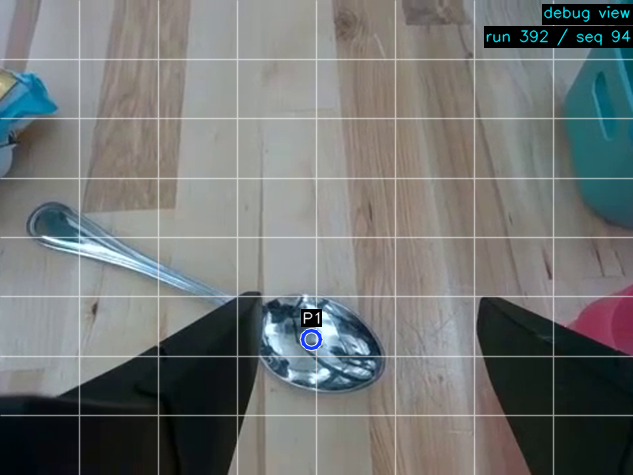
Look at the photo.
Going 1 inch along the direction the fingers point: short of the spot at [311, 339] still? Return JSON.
{"estimate": true}
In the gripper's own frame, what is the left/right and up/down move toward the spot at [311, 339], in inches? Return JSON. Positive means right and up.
{"right_in": -0.8, "up_in": -1.8}
